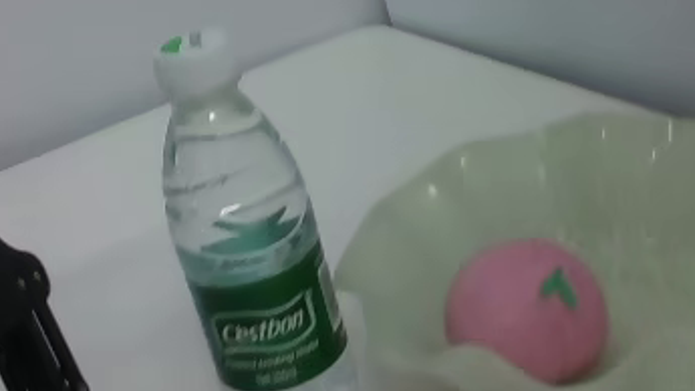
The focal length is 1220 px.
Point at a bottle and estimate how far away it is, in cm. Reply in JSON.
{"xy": [238, 208], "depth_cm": 48.4}
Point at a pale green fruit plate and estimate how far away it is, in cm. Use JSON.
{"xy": [681, 212], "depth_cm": 58.1}
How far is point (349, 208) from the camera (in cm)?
71.7
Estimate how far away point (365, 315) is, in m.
0.50
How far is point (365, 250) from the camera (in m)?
0.55
